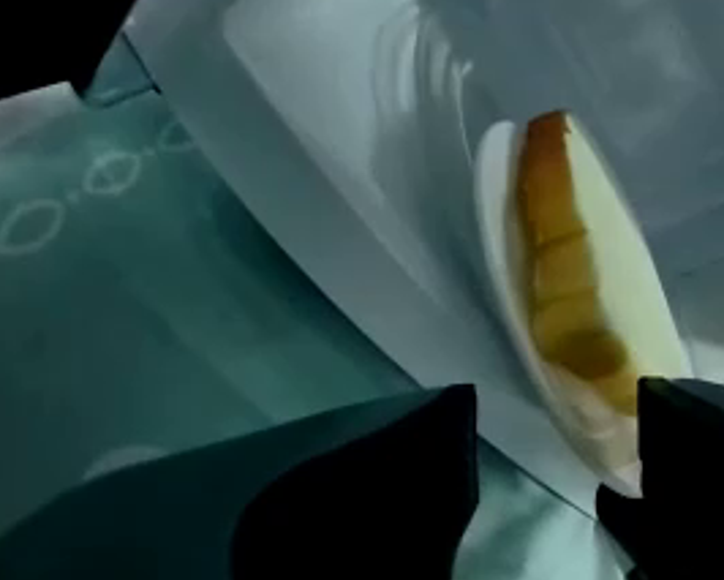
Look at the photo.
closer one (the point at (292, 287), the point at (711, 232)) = point at (292, 287)
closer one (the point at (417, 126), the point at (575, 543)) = point at (417, 126)
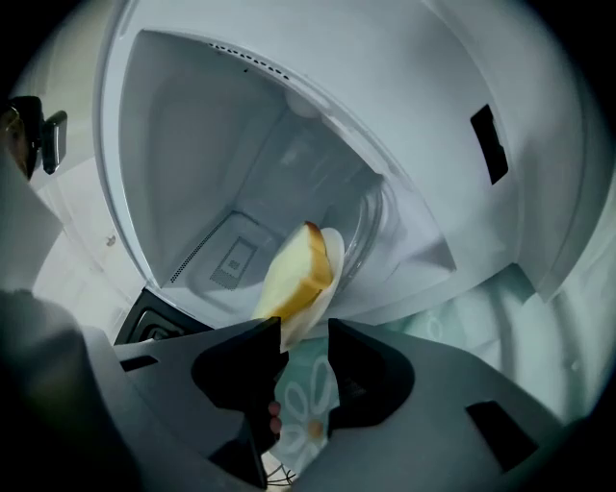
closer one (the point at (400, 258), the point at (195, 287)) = point at (400, 258)
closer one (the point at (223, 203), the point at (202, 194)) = point at (202, 194)
